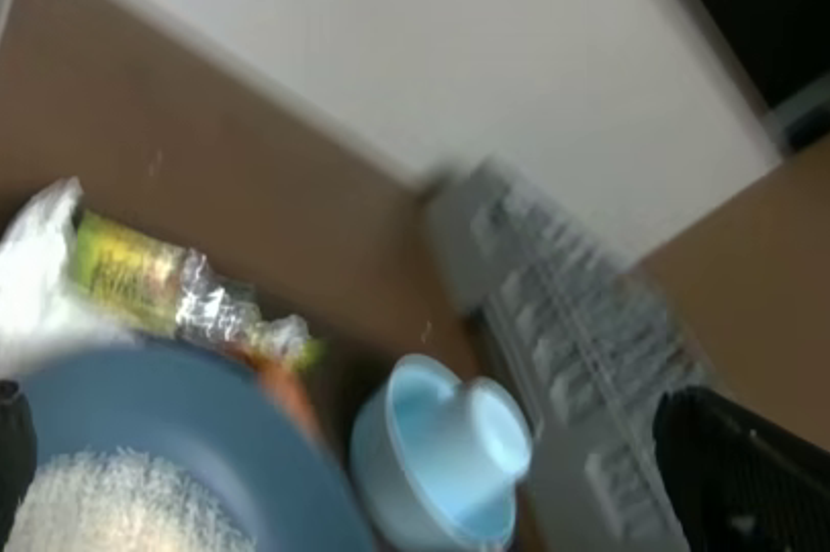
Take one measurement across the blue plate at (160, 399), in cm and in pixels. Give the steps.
Real span ≈ 15.5 cm
Edge pixels: (37, 374), (351, 498)
Span in the image = sqrt((351 - 37)^2 + (498 - 374)^2) = 338 px
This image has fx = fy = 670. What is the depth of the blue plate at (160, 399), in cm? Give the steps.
Distance = focal length * real span / span in the image = 670 * 15.5 / 338 = 30.7 cm
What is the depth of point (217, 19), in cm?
63.1
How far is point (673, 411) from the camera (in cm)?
9.4
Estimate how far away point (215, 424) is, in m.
0.32
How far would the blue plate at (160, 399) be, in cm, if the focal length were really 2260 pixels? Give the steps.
Distance = focal length * real span / span in the image = 2260 * 15.5 / 338 = 103.6 cm
